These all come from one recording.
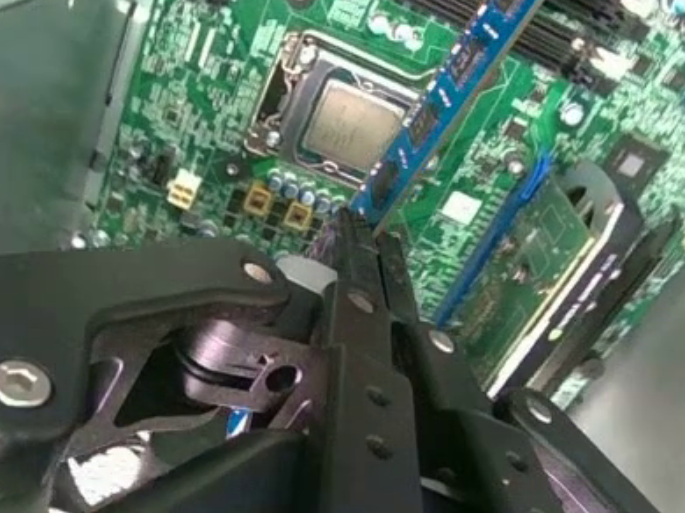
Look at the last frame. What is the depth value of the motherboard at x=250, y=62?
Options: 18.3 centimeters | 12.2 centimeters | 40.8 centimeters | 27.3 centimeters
27.3 centimeters

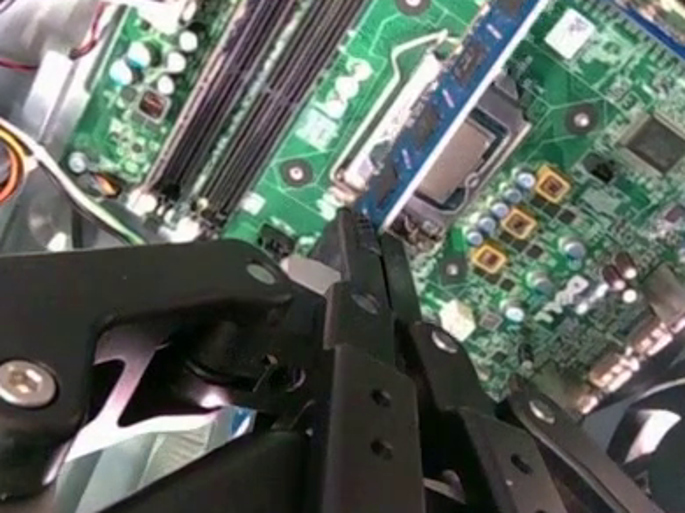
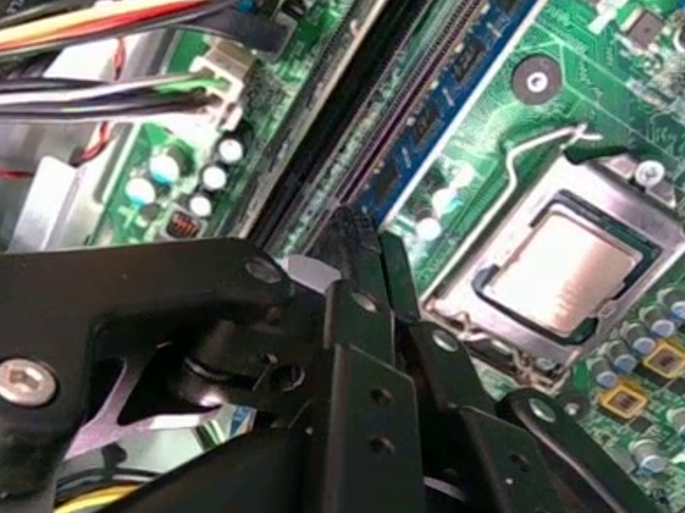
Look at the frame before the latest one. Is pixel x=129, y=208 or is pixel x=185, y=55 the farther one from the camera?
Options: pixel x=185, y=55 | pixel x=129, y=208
pixel x=129, y=208

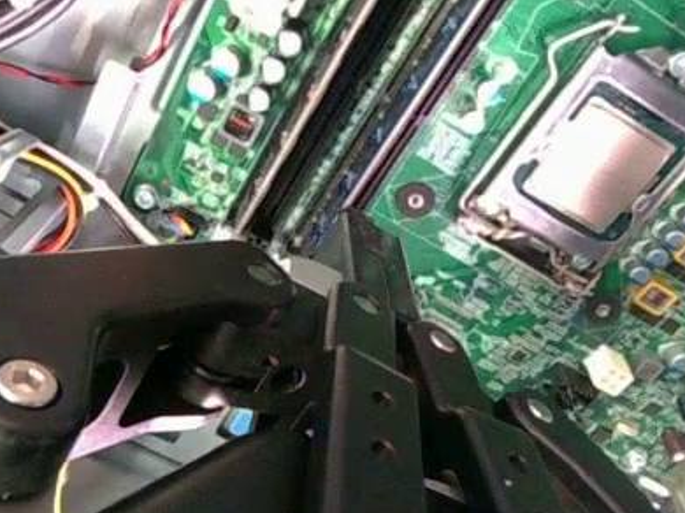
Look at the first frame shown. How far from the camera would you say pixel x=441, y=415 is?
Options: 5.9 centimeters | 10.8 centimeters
10.8 centimeters

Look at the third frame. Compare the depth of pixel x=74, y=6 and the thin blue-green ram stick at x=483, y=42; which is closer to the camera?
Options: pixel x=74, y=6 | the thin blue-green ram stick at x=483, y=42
pixel x=74, y=6

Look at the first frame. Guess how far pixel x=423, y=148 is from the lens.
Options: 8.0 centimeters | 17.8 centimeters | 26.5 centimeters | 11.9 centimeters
17.8 centimeters

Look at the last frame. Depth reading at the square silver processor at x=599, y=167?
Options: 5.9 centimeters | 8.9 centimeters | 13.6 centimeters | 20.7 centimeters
20.7 centimeters

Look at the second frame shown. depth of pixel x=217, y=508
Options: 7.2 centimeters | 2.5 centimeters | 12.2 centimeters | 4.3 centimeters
7.2 centimeters

